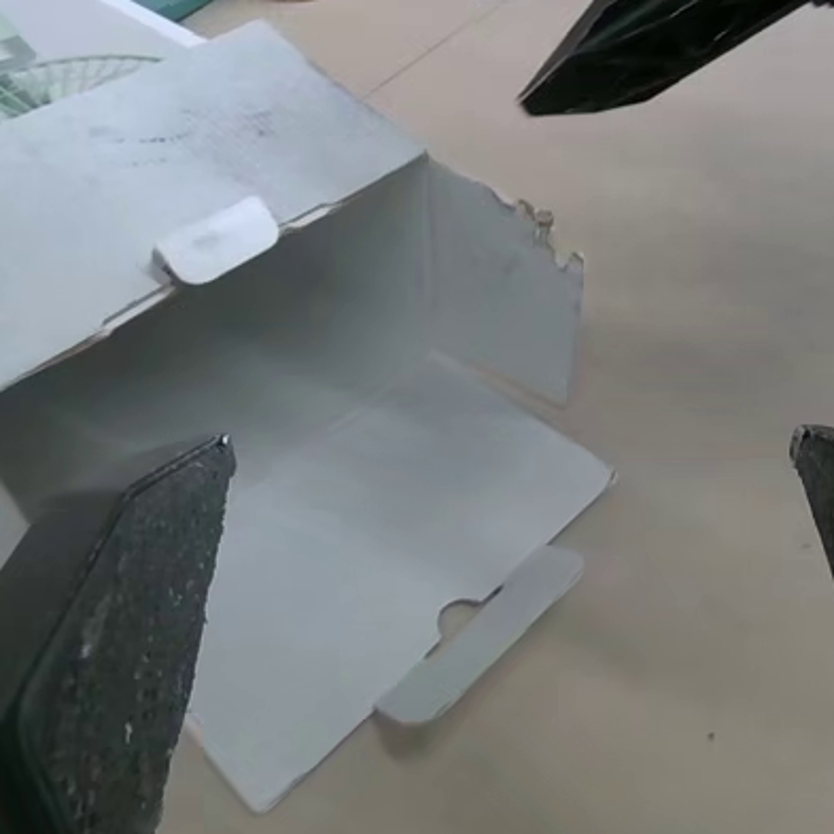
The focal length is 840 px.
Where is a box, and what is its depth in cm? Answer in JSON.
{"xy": [200, 247], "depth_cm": 21.2}
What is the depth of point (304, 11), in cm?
51.9
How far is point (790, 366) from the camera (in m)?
0.303
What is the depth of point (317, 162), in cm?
24.3
